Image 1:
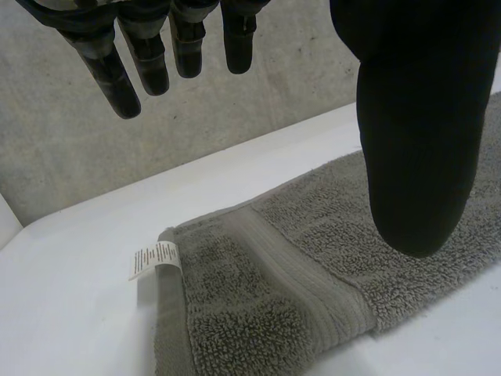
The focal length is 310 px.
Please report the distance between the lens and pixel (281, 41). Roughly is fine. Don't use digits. Twenty-six inches
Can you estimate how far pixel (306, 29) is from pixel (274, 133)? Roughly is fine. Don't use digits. Nine inches
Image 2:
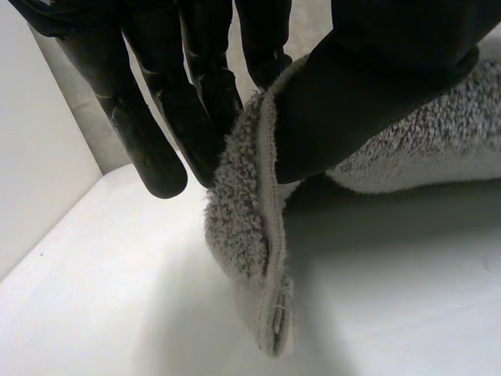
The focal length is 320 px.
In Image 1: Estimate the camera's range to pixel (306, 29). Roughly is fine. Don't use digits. Twenty-seven inches
